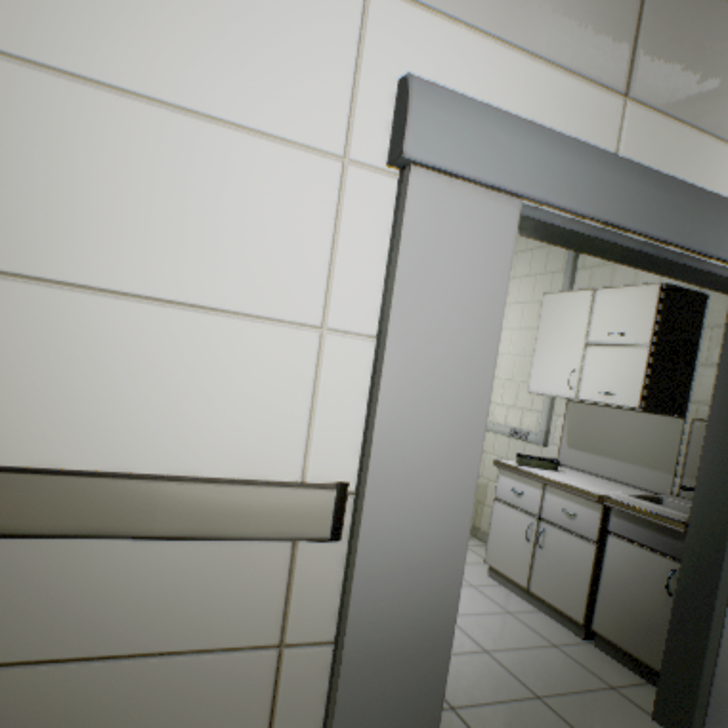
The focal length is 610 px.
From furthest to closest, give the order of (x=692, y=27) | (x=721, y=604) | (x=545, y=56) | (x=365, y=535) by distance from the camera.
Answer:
(x=721, y=604)
(x=692, y=27)
(x=545, y=56)
(x=365, y=535)

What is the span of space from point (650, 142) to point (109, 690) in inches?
101

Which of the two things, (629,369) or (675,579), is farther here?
(629,369)

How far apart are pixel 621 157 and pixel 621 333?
1995 millimetres

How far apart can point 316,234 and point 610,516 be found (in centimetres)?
268

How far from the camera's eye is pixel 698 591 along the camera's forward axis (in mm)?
2628

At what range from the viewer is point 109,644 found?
1.71 meters

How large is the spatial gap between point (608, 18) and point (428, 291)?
1207 millimetres

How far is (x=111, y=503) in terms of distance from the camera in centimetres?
165

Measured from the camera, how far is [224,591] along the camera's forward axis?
71.3 inches

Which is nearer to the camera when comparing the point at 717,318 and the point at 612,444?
the point at 717,318

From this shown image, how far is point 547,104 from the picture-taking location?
2.12 m

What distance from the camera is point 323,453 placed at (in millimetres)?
1901

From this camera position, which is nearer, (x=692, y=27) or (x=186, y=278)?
(x=186, y=278)

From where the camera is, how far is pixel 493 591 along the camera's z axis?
14.3ft

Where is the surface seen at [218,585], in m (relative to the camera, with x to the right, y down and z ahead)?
(-0.42, 0.67, 1.80)

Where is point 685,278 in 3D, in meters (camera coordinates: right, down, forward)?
(1.39, -0.36, 2.56)

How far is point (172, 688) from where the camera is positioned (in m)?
1.77

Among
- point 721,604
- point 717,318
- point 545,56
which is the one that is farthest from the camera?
point 717,318

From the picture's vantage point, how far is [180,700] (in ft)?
5.83

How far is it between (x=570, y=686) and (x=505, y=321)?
3.69m

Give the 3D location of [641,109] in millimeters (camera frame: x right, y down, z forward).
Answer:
(1025, -920, 2267)

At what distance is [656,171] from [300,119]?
1.27 metres
